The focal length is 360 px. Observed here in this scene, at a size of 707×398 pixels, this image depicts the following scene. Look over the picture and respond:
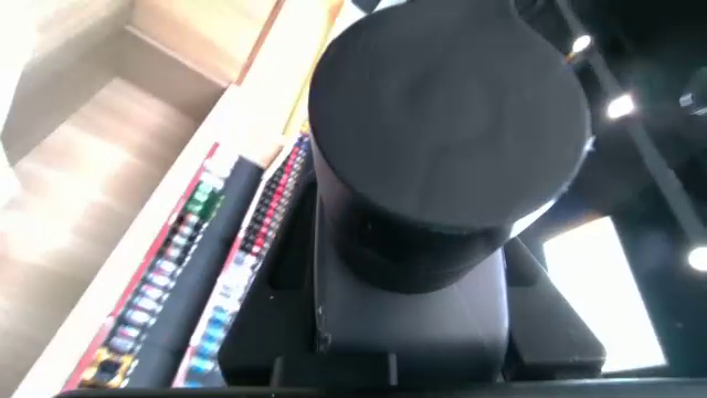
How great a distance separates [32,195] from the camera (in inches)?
22.62

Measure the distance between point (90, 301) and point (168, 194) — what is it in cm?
18.8

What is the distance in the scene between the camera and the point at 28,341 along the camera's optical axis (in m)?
0.48

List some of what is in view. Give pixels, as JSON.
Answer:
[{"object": "round black cap", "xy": [447, 122]}]

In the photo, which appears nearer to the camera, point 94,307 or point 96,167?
point 94,307

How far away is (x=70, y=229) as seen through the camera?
1.903 ft

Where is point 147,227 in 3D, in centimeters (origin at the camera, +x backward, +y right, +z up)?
(-52.2, -30.0, -4.7)

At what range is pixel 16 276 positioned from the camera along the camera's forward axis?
51.4 cm

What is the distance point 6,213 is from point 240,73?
50.3cm

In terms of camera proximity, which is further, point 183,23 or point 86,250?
point 183,23

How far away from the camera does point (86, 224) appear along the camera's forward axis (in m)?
0.60

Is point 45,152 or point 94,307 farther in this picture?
point 45,152

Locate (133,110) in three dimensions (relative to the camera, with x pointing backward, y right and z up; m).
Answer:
(-0.754, -0.464, 0.179)

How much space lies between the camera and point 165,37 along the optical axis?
796 millimetres

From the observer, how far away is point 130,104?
75.6cm

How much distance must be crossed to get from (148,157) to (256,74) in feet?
0.97

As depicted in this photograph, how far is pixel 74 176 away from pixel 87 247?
0.450 feet

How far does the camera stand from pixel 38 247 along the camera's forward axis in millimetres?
545
